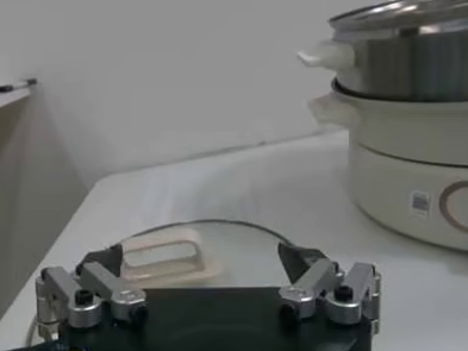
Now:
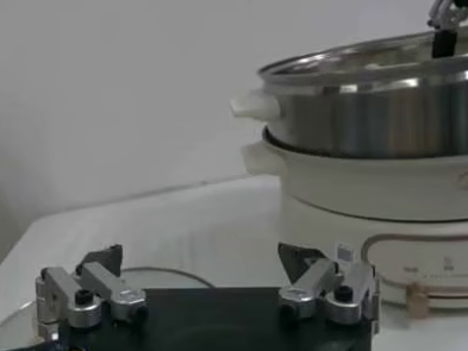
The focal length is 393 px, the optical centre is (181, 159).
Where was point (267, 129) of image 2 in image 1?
[336, 80]
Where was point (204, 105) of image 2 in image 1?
[264, 64]
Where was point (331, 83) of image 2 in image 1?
[410, 25]
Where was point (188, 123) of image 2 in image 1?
[248, 83]
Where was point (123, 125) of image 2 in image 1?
[182, 86]
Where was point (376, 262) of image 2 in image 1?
[455, 210]
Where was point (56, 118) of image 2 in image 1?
[118, 80]
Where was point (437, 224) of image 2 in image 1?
out of view
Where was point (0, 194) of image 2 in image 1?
[67, 155]
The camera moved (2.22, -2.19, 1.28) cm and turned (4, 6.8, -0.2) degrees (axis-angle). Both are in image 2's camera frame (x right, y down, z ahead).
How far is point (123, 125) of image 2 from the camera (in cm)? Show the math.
Match in image 1: (182, 86)
Lens distortion: small
Without the rotation = (182, 86) rotated by (-4, -6.8, 0.2) degrees = (136, 114)
Disparity in x = 136 − 123 = 13 px
Pixels from centre = 136 − 181 = -45 px
Depth = (focal length × move right − pixels from centre × move ahead) ÷ disparity = (393 × 2.22 − (-45) × 1.28) ÷ 13 = (872.46 − (-57.6)) ÷ 13 = 930.06 ÷ 13 = 71.5 cm
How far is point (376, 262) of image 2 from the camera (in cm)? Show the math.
Match in image 1: (455, 210)
Lens distortion: small
Without the rotation = (455, 210) rotated by (-4, -6.8, 0.2) degrees = (393, 234)
Disparity in y = 234 − 262 = -28 px
Pixels from centre = 234 − 159 = 75 px
Depth = (focal length × move down − pixels from centre × move ahead) ÷ disparity = (393 × (-2.19) − 75 × 1.28) ÷ (-28) = (-860.67 − 96) ÷ (-28) = -956.67 ÷ (-28) = 34.2 cm
